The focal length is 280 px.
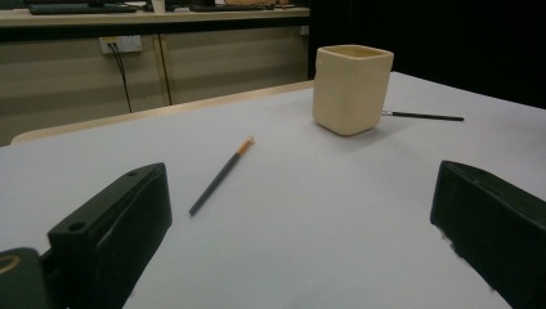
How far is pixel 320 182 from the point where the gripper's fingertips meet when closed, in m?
0.194

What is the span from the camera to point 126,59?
1.297m

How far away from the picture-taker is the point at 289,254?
218 mm

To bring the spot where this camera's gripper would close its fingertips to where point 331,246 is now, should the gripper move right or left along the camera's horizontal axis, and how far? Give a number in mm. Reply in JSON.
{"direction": "right", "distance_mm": 37}

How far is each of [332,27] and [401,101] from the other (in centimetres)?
96.5

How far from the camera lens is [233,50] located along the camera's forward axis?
62.40 inches

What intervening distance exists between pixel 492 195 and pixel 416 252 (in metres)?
0.184

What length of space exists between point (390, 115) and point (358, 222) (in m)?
0.280

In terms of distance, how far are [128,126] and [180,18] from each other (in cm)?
81.1

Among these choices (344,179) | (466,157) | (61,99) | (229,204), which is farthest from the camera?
(61,99)

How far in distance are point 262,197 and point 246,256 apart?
0.073 m

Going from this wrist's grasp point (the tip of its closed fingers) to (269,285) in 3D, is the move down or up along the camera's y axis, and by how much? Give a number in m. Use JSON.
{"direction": "down", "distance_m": 0.085}

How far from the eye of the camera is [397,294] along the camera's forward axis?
0.621 ft

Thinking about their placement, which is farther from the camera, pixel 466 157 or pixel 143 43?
pixel 143 43

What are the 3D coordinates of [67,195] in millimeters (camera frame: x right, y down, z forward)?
(-202, 40, 273)

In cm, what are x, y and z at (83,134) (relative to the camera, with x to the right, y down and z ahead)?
(-26.2, -2.7, 38.3)

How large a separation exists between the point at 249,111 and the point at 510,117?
17.41 inches

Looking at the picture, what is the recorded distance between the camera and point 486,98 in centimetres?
55.2

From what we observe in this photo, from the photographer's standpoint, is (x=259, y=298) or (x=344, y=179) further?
(x=344, y=179)

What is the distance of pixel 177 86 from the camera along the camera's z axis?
1502mm

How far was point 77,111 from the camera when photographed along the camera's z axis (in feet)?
4.146

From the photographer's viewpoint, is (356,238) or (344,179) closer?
(356,238)

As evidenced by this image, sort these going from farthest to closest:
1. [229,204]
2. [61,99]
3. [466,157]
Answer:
[61,99] → [466,157] → [229,204]

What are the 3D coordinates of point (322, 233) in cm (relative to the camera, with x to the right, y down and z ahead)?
(4.3, 6.8, 23.7)

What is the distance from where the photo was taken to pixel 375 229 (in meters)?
0.241

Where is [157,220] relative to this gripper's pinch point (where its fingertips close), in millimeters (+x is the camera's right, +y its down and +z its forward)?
(-44, 13, -31)

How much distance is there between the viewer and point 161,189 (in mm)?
84
